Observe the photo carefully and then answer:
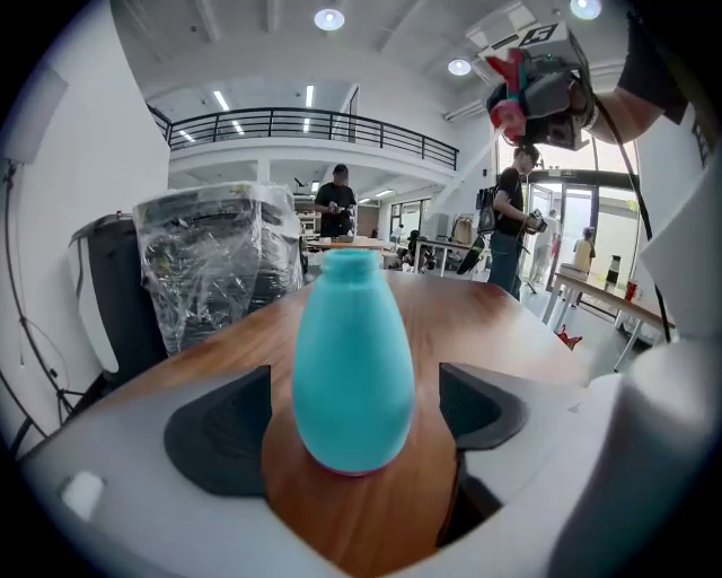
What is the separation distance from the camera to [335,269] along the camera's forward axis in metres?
0.063

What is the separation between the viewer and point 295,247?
600mm

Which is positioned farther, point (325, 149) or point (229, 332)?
point (325, 149)

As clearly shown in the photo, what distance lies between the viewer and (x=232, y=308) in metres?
0.363

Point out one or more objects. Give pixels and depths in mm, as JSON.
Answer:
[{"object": "bottle", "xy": [352, 373], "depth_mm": 59}]

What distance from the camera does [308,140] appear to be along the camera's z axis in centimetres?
267.5

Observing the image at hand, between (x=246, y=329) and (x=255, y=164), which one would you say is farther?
(x=255, y=164)

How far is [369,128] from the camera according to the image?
9.785 ft

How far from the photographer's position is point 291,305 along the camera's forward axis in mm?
327

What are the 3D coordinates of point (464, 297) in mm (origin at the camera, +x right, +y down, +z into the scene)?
(273, 36, 404)

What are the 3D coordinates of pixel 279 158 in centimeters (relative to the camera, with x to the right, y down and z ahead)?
(-156.7, -243.7, 269.3)

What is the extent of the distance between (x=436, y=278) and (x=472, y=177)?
190.34 inches

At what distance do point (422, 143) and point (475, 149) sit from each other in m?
1.440

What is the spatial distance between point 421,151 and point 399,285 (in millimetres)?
4664

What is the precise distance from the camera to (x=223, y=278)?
34.4 cm

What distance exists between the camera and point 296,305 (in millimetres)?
328

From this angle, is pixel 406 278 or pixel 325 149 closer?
pixel 406 278

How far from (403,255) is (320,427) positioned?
3.537 m
